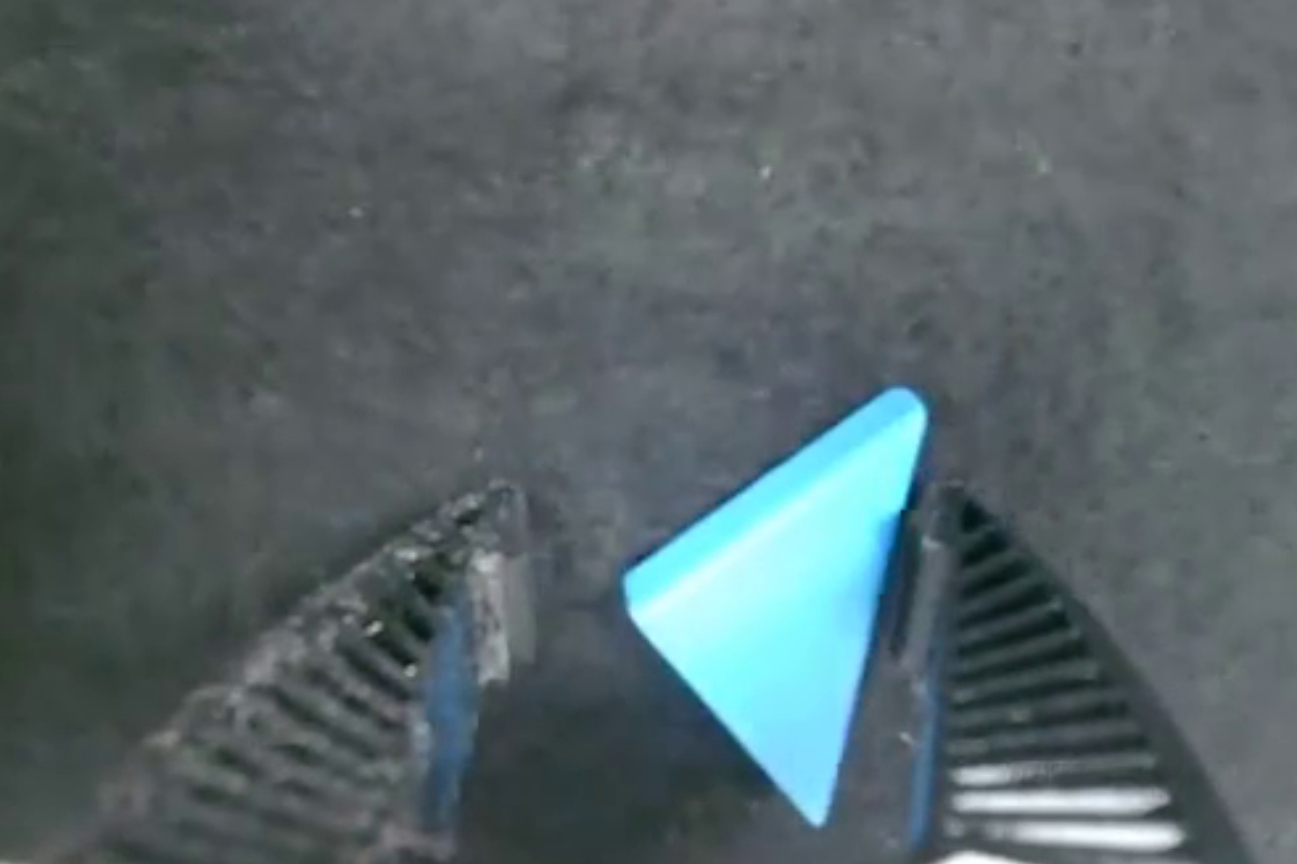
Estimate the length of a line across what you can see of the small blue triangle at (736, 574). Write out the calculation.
Physical span ≈ 2.5 cm
Edges: (651, 552), (876, 611)
Span in the image = √((876 − 651)² + (611 − 552)²) = 233 px
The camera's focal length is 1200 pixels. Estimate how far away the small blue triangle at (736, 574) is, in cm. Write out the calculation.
Depth = focal length × physical span ÷ span in the image = 1200 × 2.5 ÷ 233 = 12.9 cm
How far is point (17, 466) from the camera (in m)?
0.113
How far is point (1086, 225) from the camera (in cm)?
11.9
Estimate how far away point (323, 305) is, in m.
0.111
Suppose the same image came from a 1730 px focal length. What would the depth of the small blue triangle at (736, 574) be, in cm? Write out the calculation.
Depth = focal length × physical span ÷ span in the image = 1730 × 2.5 ÷ 233 = 18.6 cm
